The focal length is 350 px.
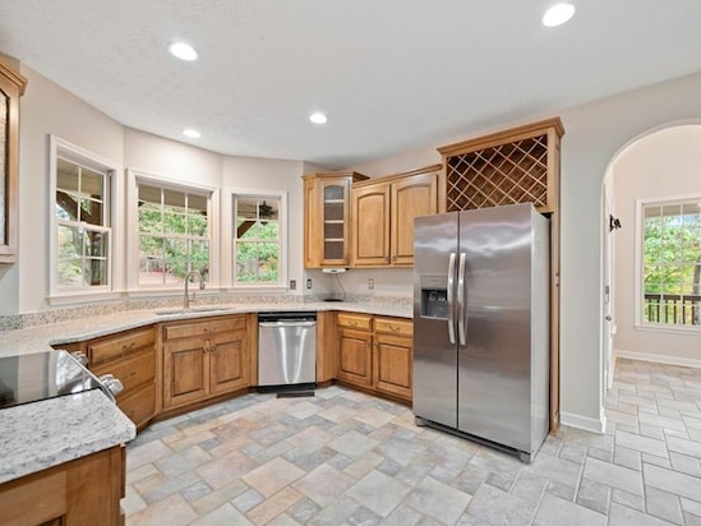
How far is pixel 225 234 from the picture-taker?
4.11m

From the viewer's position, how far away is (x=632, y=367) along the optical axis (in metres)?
4.50

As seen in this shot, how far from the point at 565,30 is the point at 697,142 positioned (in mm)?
4307

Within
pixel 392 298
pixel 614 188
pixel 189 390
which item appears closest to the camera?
pixel 189 390

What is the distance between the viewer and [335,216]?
4205mm

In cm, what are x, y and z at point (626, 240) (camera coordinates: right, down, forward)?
(412, -33, 501)

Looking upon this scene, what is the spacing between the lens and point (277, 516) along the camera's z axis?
184 centimetres

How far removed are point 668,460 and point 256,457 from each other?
9.16 feet

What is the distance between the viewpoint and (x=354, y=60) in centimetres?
227

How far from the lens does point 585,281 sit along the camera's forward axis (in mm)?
2710

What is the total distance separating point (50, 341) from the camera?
202cm

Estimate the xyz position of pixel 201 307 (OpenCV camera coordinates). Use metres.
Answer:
(-1.56, 0.46, 3.75)

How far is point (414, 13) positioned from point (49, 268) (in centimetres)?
298

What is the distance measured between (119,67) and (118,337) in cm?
184

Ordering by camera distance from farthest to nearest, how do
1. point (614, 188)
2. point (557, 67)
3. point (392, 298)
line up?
point (614, 188), point (392, 298), point (557, 67)

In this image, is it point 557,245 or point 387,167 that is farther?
point 387,167

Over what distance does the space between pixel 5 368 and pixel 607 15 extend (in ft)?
10.5

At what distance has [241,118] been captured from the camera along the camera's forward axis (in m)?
3.14

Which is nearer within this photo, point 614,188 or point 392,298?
point 392,298

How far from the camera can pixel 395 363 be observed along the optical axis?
3.31 meters

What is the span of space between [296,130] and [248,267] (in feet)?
5.72

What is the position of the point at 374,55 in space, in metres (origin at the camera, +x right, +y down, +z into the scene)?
(0.16, -1.31, 2.20)
